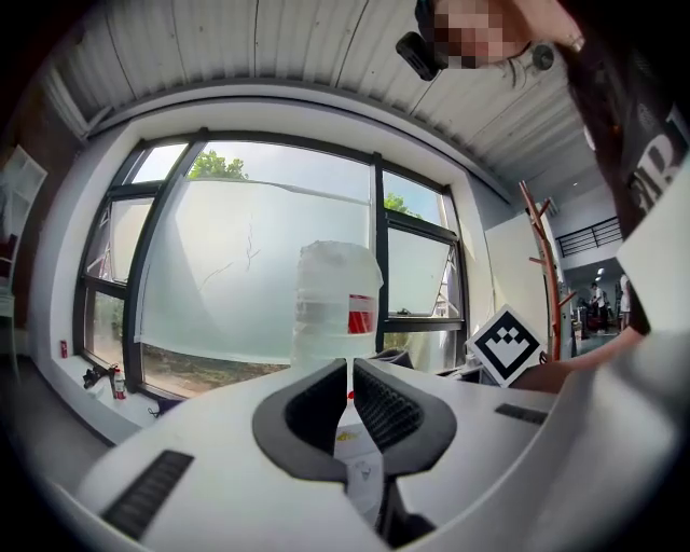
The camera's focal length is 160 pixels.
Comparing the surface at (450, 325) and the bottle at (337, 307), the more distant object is the surface at (450, 325).
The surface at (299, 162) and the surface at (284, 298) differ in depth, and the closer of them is the surface at (284, 298).
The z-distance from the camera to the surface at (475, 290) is 123 cm.
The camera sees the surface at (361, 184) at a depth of 129 cm.
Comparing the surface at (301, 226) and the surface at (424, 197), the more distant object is the surface at (424, 197).
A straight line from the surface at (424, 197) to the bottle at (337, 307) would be 170 cm long.
